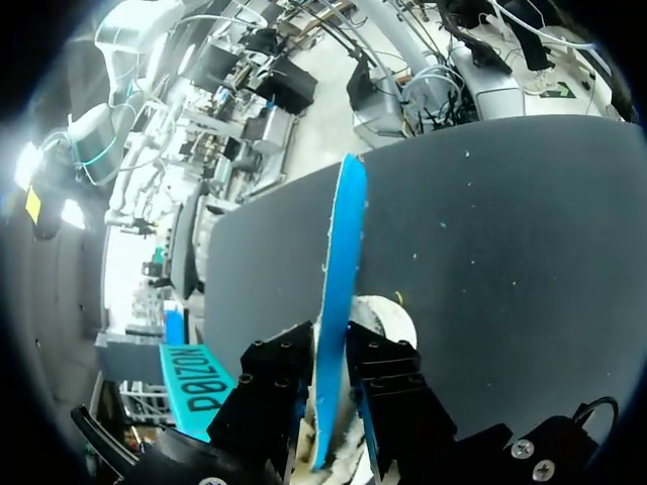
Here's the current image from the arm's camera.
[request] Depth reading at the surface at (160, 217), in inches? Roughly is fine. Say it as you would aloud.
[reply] One hundred nineteen inches.
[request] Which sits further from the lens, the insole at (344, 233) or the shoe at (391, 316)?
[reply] The shoe.
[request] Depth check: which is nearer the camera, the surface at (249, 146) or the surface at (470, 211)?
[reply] The surface at (470, 211).
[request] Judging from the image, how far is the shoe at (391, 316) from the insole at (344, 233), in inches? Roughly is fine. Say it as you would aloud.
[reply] Four inches.
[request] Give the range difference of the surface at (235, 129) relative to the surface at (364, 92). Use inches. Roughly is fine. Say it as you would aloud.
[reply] Thirty-six inches.
